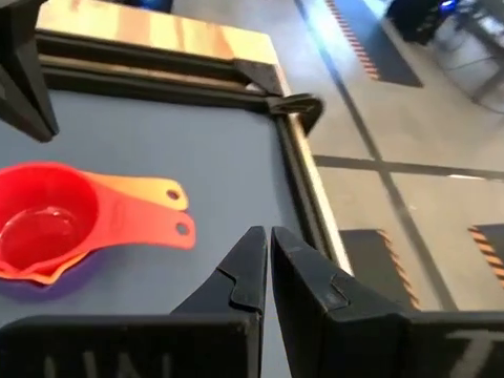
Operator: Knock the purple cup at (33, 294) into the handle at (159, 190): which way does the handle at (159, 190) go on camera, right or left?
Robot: right
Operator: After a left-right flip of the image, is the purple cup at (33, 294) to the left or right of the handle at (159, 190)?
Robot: right
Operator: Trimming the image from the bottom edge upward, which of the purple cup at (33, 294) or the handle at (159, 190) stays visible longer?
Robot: the handle
